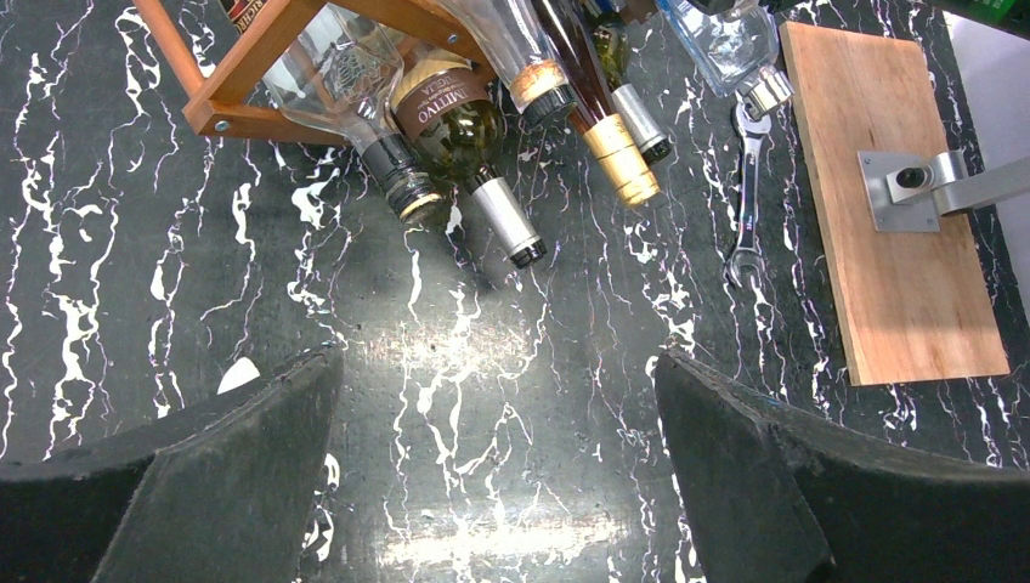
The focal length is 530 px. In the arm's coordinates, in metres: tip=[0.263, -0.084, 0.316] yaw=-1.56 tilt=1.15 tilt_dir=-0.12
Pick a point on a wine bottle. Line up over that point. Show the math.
Wine bottle: at (448, 115)
Where the gripper would land: (402, 408)
Offset right in the image ≈ 0.013 m
Offset up in the image ≈ 0.205 m
Image right, in the arm's axes = (cos(yaw), sin(yaw)) = (cos(-1.56), sin(-1.56)) = (0.011, -1.000)
Image up, in the arm's axes = (-sin(yaw), cos(yaw)) = (1.000, 0.011)
Move = offset right × image right + offset up × image up = 0.013 × (0.011, -1.000) + 0.205 × (1.000, 0.011) = (0.205, -0.011) m
Goal = tip + move = (0.263, -0.084) + (0.205, -0.011) = (0.468, -0.095) m
Distance to move = √(0.205² + (-0.011)²) = 0.205 m
Lined up to begin with (within 0.02 m)? 0.205 ≥ 0.02, so no
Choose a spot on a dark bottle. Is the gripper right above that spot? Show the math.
Dark bottle: at (595, 118)
Where the gripper would land: (402, 408)
Offset right in the image ≈ 0.108 m
Offset up in the image ≈ 0.190 m
Image right, in the arm's axes = (cos(yaw), sin(yaw)) = (cos(-1.56), sin(-1.56)) = (0.011, -1.000)
Image up, in the arm's axes = (-sin(yaw), cos(yaw)) = (1.000, 0.011)
Move = offset right × image right + offset up × image up = 0.108 × (0.011, -1.000) + 0.190 × (1.000, 0.011) = (0.191, -0.106) m
Goal = tip + move = (0.263, -0.084) + (0.191, -0.106) = (0.454, -0.190) m
Distance to move = √(0.191² + (-0.106)²) = 0.218 m
Lined up (within 0.02 m)? 0.218 ≥ 0.02, so no
